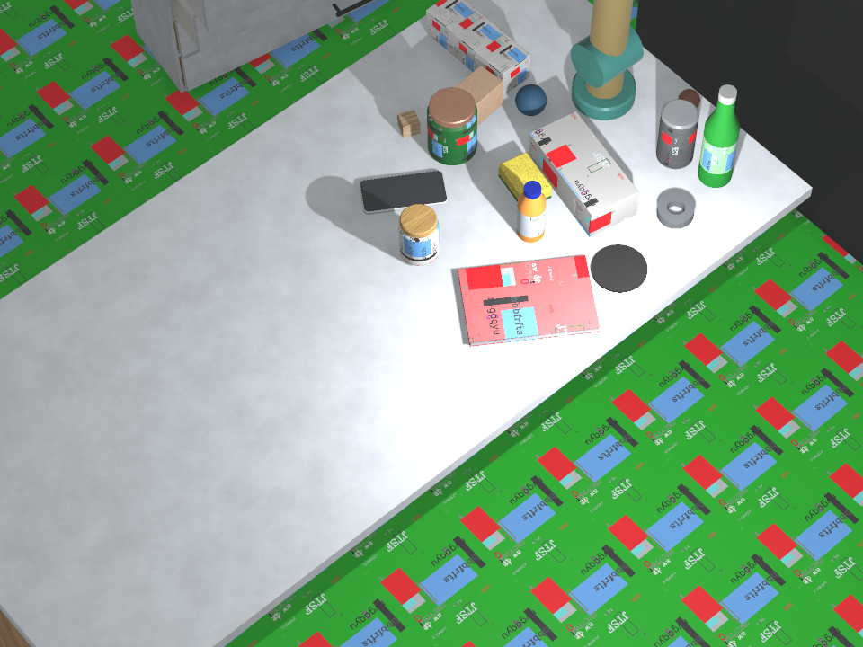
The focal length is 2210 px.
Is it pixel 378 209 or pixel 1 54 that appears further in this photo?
pixel 1 54

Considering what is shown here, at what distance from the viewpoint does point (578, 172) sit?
12.520 feet

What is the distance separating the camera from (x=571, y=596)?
4.17 m

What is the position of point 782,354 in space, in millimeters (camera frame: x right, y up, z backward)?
(709, -63, -4457)

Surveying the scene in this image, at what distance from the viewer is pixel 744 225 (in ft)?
12.58

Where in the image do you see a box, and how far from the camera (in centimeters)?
[484, 92], 391.6 centimeters

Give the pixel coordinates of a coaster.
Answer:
[618,268]

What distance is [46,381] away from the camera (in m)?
3.67

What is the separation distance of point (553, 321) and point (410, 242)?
10.87 inches

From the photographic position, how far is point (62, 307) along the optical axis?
3.75 metres

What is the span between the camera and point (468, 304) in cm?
373.5

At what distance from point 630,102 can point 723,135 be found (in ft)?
0.83

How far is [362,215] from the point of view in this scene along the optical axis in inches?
151.71

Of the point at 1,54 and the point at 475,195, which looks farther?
the point at 1,54

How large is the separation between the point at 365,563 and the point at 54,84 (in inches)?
54.00

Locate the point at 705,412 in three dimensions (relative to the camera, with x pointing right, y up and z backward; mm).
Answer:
(544, -178, -4384)

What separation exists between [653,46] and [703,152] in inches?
37.44

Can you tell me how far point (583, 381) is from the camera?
4427 millimetres
